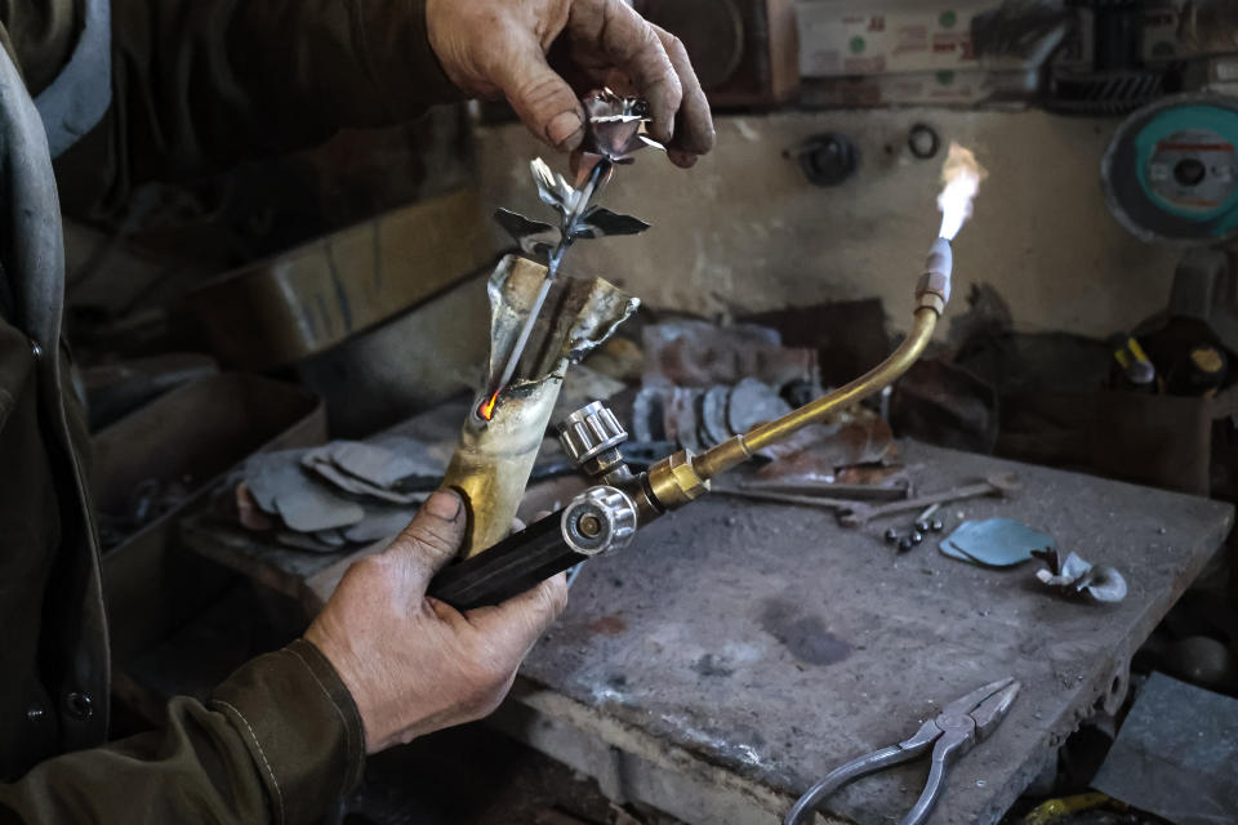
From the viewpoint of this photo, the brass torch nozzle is 87.8cm away.
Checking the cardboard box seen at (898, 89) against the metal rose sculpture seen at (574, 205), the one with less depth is the metal rose sculpture.
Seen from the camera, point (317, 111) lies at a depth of 122.9cm.
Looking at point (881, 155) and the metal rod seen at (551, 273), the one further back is point (881, 155).
